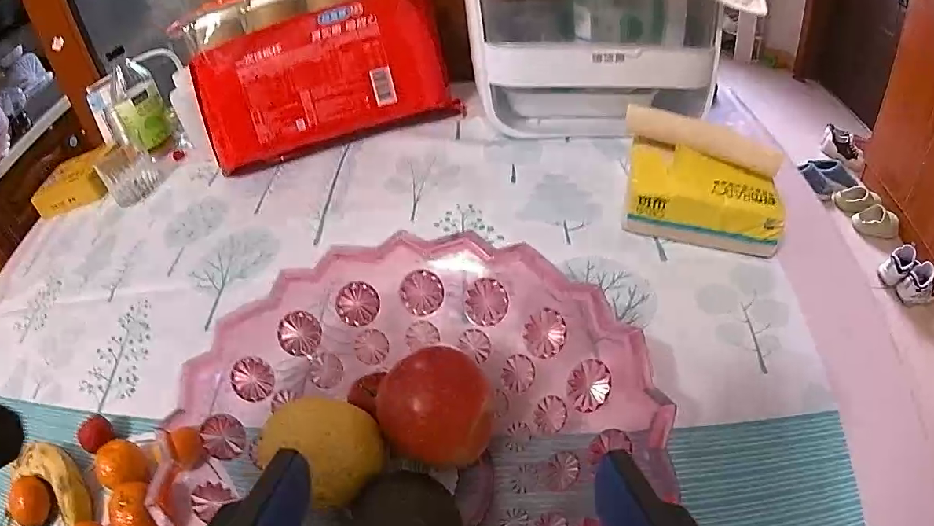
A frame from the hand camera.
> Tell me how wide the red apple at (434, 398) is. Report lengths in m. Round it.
0.06 metres
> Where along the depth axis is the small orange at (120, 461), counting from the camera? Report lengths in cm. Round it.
27 centimetres
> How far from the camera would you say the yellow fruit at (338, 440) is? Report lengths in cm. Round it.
22 centimetres
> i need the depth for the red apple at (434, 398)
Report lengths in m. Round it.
0.24 metres
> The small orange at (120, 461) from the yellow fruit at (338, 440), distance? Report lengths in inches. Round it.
7 inches
